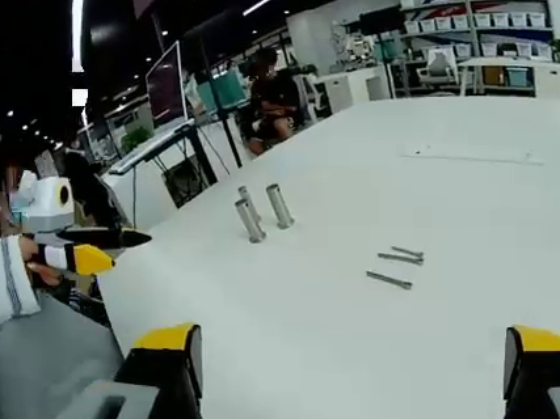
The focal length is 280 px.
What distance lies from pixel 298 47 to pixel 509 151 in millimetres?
6212

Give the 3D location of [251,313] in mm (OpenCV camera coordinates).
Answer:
(-35, 113, 288)

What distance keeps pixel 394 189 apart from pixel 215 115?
201.0cm

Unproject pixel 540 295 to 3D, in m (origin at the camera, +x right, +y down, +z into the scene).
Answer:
(0.223, 0.080, 0.153)

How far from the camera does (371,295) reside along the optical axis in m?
0.249

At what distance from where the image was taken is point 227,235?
467 millimetres

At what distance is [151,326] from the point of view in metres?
0.322

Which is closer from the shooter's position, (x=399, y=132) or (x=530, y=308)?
(x=530, y=308)

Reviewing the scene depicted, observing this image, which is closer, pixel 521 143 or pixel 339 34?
pixel 521 143

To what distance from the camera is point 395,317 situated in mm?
216

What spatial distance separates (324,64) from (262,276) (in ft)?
20.123

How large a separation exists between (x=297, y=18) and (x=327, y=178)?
249.34 inches

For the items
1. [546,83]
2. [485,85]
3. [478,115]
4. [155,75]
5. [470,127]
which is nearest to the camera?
[470,127]

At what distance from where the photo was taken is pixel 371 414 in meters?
0.150

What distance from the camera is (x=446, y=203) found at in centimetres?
32.3

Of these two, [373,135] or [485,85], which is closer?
[373,135]

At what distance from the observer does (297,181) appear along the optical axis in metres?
0.561

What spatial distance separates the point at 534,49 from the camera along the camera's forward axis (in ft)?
8.253

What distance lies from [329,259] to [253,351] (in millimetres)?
140

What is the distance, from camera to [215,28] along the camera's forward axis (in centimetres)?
172.9

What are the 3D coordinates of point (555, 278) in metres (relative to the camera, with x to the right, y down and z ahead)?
(0.250, 0.068, 0.155)

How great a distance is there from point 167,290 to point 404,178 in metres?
0.417

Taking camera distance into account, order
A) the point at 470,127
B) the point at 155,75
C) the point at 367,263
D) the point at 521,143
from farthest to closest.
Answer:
the point at 155,75
the point at 470,127
the point at 521,143
the point at 367,263
